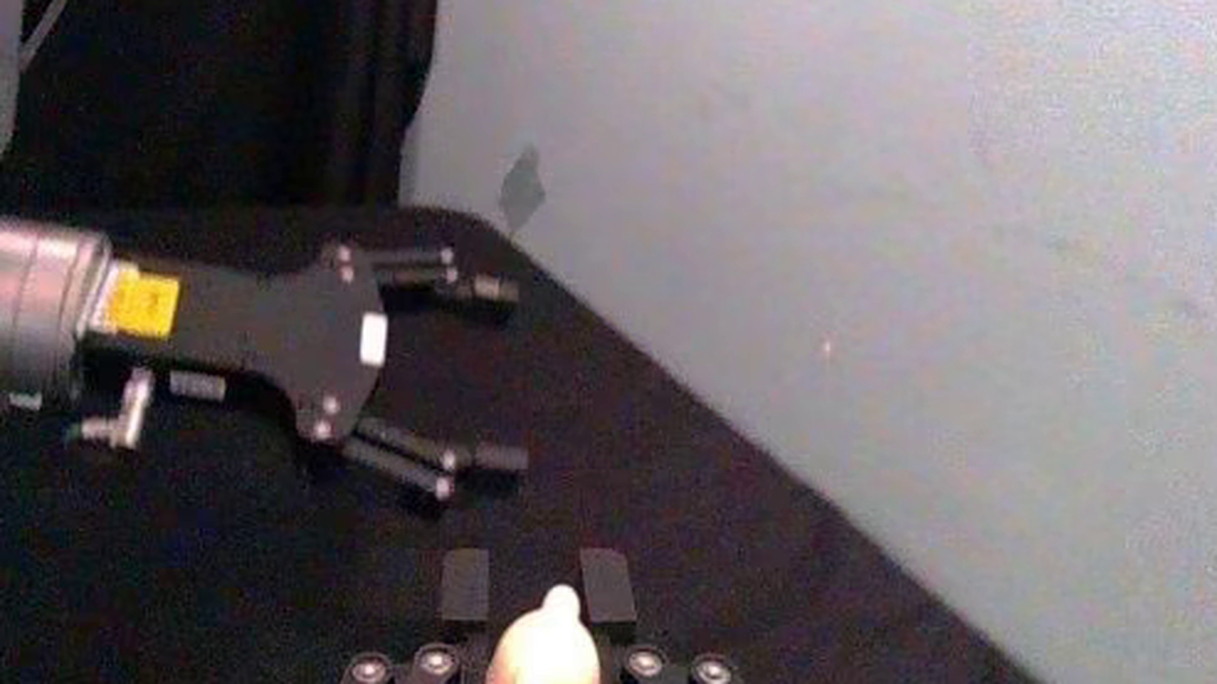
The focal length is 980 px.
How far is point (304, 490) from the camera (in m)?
0.47
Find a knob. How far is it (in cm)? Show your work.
Location: (546, 667)
Edge pixels: (487, 672), (601, 672)
Size in the image = 601 - 487 = 114 px
Actual size ~ 1.5 cm
Depth = focal length * actual size / size in the image = 980 * 1.5 / 114 = 12.9 cm
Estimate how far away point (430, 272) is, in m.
0.37
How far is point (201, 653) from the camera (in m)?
0.37
